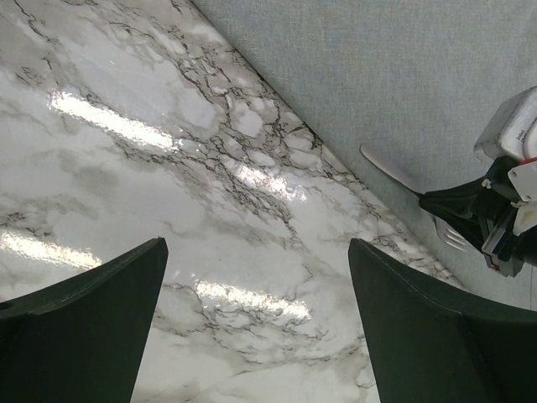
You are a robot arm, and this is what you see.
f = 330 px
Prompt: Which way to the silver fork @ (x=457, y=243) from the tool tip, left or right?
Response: Right

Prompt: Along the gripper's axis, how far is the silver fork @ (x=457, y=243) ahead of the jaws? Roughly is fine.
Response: 13 centimeters

